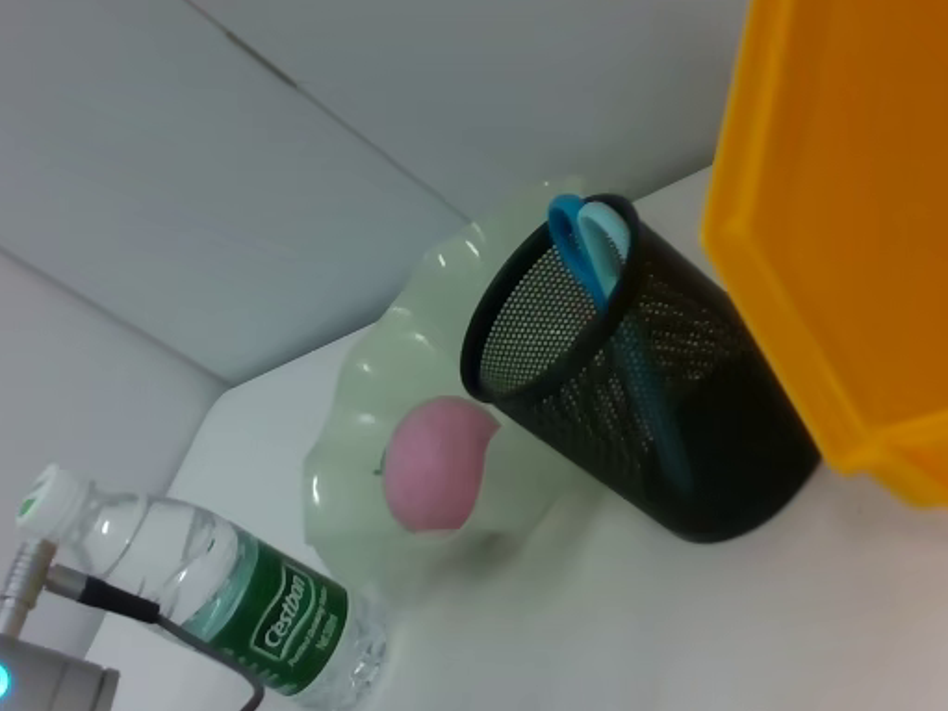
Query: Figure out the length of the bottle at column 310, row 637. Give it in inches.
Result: 7.0 in
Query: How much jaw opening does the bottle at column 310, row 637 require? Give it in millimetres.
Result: 49 mm
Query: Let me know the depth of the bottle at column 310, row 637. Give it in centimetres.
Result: 51.5 cm
